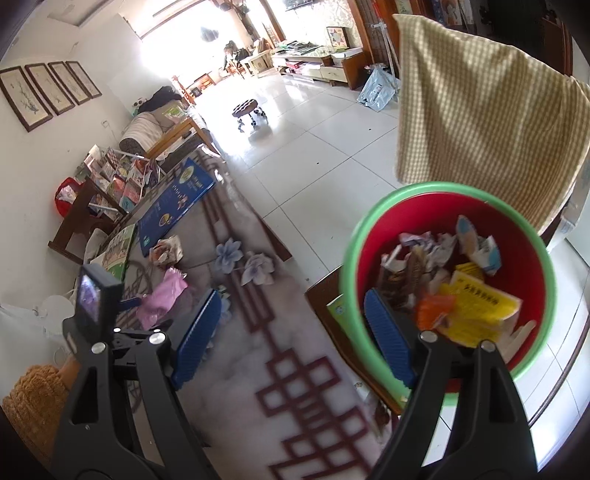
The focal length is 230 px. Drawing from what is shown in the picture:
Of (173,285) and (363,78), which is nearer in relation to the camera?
(173,285)

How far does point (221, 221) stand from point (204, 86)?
5587mm

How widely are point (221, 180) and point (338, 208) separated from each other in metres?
0.877

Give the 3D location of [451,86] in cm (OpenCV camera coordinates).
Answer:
(27.5, -25.2, 26.1)

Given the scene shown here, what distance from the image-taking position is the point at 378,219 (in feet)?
0.753

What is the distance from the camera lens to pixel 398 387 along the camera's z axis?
5.37 inches

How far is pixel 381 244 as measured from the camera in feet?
0.850

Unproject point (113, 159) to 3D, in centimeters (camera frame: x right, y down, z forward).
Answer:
(-145.1, -57.8, 132.9)

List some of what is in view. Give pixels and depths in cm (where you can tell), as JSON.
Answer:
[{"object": "wheeled stool", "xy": [247, 108], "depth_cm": 217.0}, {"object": "checked cloth", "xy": [479, 122]}, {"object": "pink wrapper", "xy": [163, 299], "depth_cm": 31.2}, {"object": "wad", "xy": [167, 251], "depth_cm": 37.4}]

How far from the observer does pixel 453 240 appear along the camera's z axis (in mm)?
261

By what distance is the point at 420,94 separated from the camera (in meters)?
0.326

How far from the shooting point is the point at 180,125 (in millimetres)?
1672

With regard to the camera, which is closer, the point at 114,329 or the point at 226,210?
the point at 114,329

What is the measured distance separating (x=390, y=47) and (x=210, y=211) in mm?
1931

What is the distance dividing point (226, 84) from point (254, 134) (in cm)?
316.4

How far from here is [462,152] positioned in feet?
1.040

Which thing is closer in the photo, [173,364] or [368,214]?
[173,364]

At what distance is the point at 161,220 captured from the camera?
19.68 inches
